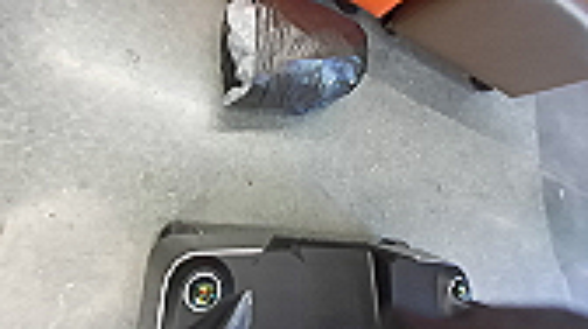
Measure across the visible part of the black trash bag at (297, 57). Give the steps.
Real span ≈ 35.5 cm
Edge pixels: (222, 57), (365, 57)
Apparent span = 365 − 222 = 143 px
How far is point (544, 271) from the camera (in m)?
1.364
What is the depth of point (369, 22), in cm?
106.7
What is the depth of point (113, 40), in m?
0.724
